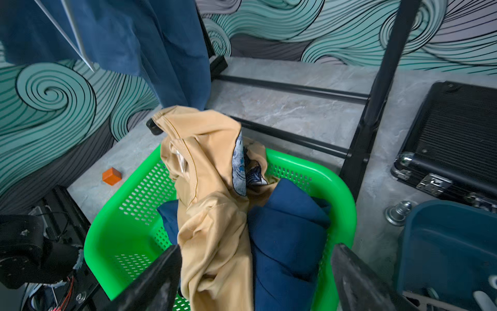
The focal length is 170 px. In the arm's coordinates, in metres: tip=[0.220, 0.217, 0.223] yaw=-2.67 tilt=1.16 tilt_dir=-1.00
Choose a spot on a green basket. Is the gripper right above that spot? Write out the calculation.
Green basket: pixel (126, 238)
Where the gripper would land: (276, 276)
Gap right in the picture ≈ -0.285 m
Gap up in the picture ≈ 0.068 m
Picture right, in the arm's axes = (cos(yaw), sin(yaw)) = (cos(-2.67), sin(-2.67)) = (-0.891, -0.454)
Picture up, in the arm's axes = (-sin(yaw), cos(yaw)) = (0.454, -0.891)
Move = gap right * picture right + gap up * picture up = -0.285 * (-0.891, -0.454) + 0.068 * (0.454, -0.891) = (0.285, 0.069) m
New position = tip + move = (0.220, 0.217) + (0.285, 0.069) = (0.505, 0.286) m
Distance to move = sqrt(0.285^2 + 0.069^2) = 0.293 m
Lined up (within 0.02 m)? 0.293 >= 0.02, so no
